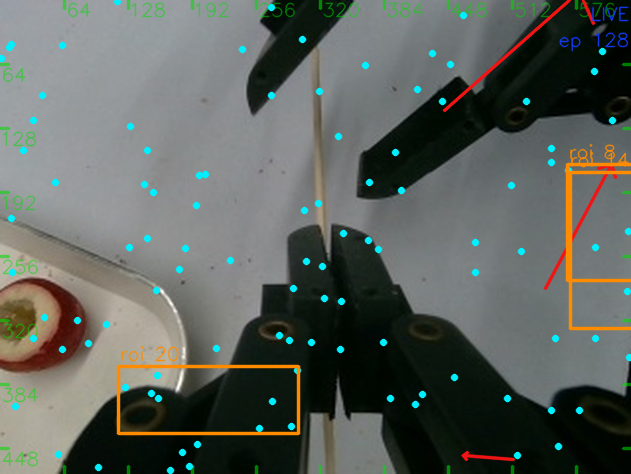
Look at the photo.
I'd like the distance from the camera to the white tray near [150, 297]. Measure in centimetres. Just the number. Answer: 14.3
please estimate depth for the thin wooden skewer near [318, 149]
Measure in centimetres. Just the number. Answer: 17.9
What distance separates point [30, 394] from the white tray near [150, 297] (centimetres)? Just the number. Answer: 5.3
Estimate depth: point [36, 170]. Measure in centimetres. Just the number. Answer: 17.1
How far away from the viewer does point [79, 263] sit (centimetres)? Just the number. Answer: 14.6
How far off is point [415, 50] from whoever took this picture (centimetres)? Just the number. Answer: 20.2
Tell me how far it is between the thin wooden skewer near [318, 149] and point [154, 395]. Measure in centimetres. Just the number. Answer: 13.7
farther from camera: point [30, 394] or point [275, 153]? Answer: point [275, 153]
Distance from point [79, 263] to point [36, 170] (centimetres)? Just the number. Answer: 5.6
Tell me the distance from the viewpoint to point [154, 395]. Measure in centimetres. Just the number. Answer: 5.8
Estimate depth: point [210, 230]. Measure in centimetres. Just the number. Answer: 16.6
